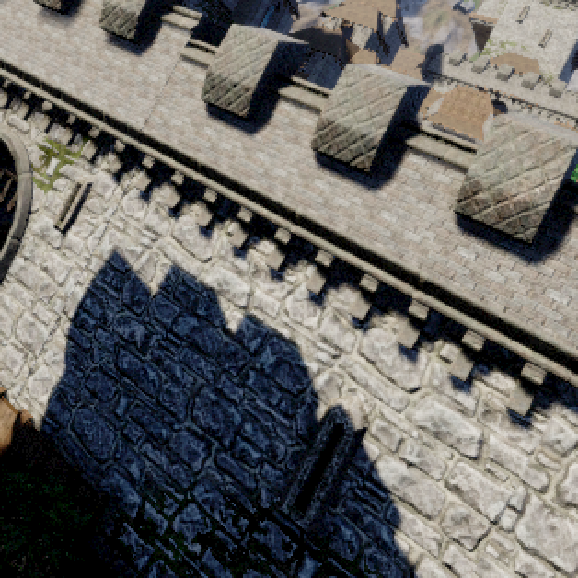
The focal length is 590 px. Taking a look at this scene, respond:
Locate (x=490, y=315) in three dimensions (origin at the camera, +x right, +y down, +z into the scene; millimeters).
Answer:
(3335, 340, 10549)

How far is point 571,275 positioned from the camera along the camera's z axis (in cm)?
1015

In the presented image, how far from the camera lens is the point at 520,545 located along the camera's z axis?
10765 mm

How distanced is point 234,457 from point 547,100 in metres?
67.9

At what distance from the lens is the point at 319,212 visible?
11767 millimetres

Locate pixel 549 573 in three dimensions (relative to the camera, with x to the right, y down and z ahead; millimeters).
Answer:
(3930, 4194, 10599)

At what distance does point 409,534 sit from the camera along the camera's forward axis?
11372 millimetres

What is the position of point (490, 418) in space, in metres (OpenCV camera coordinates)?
(3.34, 2.05, 10.98)

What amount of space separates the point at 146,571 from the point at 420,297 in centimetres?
795

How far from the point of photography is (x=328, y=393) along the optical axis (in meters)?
12.0

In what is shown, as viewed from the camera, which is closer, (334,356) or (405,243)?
(405,243)

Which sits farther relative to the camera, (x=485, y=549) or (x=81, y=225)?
(x=81, y=225)

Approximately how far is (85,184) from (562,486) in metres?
11.7

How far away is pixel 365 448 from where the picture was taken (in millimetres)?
11714

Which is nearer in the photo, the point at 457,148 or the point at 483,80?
the point at 457,148

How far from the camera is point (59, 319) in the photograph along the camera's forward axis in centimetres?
1459

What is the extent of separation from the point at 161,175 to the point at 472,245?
7261 mm

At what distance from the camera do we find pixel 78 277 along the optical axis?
47.4ft

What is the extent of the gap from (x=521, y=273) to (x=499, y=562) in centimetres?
459

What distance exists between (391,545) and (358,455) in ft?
4.81

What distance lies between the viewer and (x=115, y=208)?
46.6ft

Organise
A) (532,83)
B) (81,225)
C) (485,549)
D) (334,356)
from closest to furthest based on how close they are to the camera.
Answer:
(485,549)
(334,356)
(81,225)
(532,83)

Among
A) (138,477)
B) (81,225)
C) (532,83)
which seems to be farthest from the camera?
(532,83)
